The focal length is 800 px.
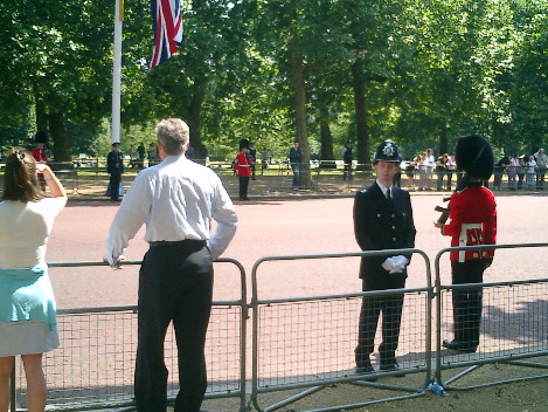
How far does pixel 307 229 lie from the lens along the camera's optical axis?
18076 millimetres

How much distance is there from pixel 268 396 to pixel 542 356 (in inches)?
106

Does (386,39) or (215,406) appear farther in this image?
(386,39)

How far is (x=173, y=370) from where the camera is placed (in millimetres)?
6818

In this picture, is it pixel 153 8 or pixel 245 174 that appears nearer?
pixel 153 8

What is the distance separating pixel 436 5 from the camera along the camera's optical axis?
37370 mm

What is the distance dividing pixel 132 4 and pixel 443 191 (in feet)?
53.0

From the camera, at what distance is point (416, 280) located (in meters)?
11.2

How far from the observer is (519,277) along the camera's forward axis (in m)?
11.7

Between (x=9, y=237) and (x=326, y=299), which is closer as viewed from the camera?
(x=9, y=237)

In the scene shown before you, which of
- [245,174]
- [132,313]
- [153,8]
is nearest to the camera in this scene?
[132,313]

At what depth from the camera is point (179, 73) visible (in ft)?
122

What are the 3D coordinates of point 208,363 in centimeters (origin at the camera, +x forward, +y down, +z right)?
(698, 137, -57)

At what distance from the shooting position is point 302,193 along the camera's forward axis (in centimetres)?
3243

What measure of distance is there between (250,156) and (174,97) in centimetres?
1316

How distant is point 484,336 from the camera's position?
798cm

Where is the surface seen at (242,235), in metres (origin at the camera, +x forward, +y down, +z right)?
(16.65, 0.62, -0.66)

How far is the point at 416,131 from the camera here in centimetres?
5643

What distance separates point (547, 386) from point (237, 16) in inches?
1352

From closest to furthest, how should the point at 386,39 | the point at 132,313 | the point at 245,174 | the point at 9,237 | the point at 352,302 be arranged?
the point at 9,237 → the point at 132,313 → the point at 352,302 → the point at 245,174 → the point at 386,39

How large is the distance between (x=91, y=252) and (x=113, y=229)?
9.30 meters

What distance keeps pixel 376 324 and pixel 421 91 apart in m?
35.2

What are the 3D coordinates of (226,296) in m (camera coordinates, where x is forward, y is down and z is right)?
(9.65, 1.09, -0.58)
